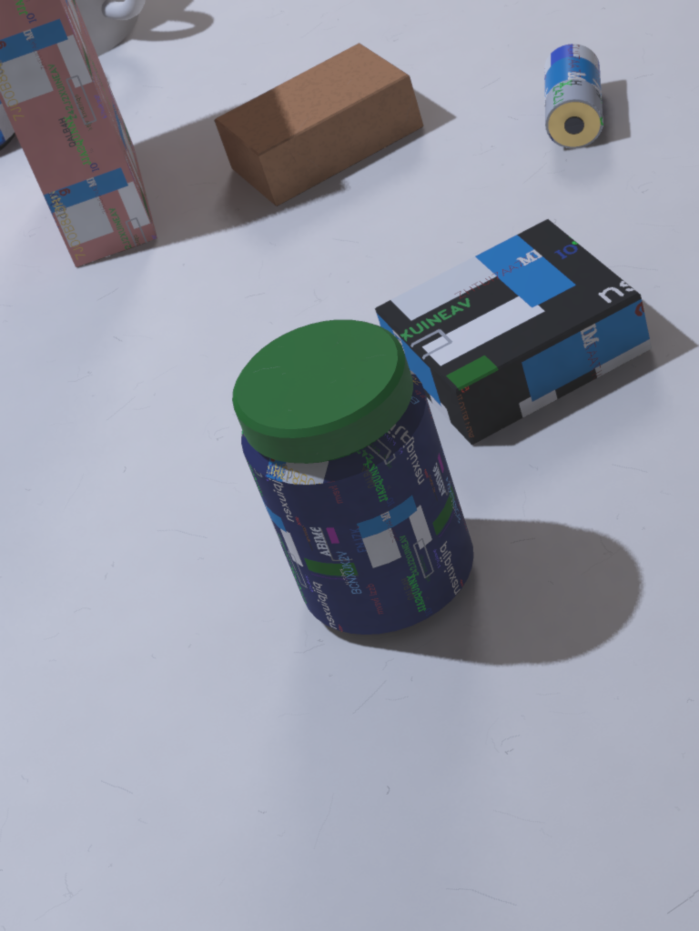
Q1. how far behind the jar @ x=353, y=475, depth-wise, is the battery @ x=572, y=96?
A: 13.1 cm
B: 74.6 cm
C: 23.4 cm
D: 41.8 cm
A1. C

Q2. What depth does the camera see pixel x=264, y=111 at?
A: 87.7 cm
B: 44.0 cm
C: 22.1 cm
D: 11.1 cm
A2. A

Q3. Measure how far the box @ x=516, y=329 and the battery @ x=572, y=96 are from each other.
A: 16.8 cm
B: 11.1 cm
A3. A

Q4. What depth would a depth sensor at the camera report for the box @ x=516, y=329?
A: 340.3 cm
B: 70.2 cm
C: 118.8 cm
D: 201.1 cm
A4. B

